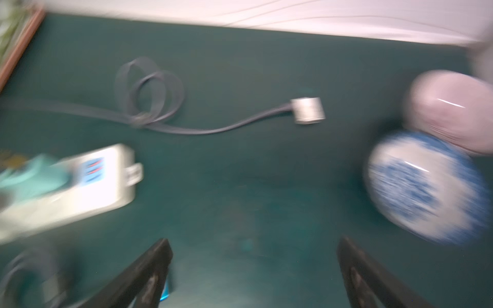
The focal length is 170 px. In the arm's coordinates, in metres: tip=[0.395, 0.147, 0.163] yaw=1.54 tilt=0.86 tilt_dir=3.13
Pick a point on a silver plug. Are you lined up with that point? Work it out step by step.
Silver plug: at (308, 110)
Going straight down, the gripper lands at: (255, 236)
Gap right in the image ≈ 0.089 m
Gap up in the image ≈ 0.183 m
Image right, in the arm's axes = (cos(yaw), sin(yaw)) = (cos(1.54), sin(1.54)) = (0.031, 1.000)
Image up, in the arm's axes = (-sin(yaw), cos(yaw)) = (-1.000, 0.031)
Move = gap right × image right + gap up × image up = 0.089 × (0.031, 1.000) + 0.183 × (-1.000, 0.031) = (-0.180, 0.095) m
Goal = tip + move = (0.395, 0.147) + (-0.180, 0.095) = (0.215, 0.242) m
Distance to move = √((-0.180)² + 0.095²) = 0.204 m
Lined up (within 0.02 m)? 0.204 ≥ 0.02, so no
